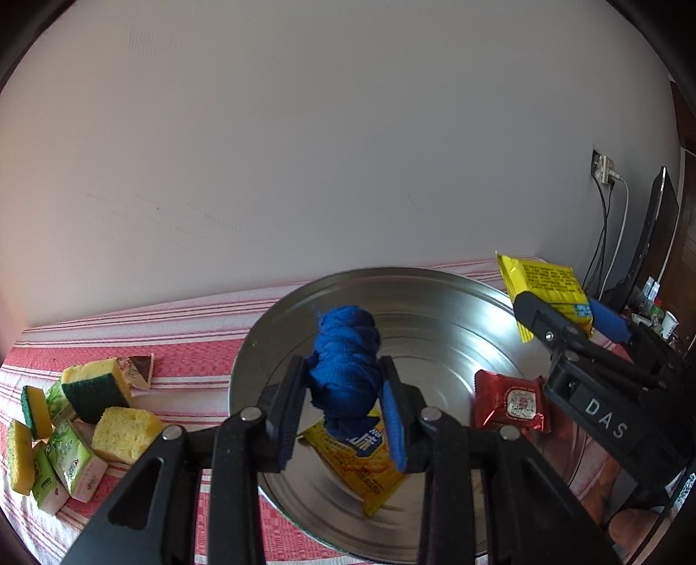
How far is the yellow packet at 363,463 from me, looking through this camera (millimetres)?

about 147 millimeters

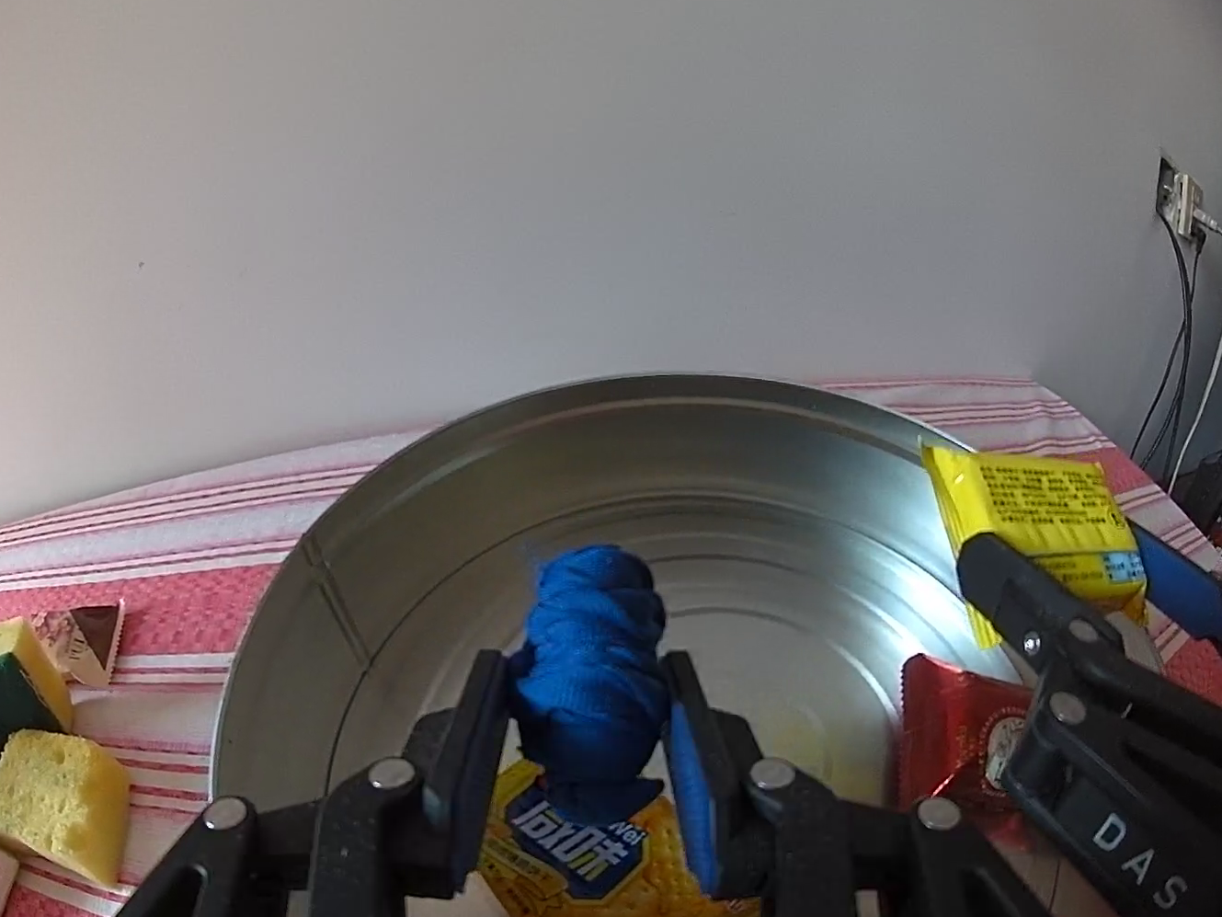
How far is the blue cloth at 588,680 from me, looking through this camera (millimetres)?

about 97 millimeters

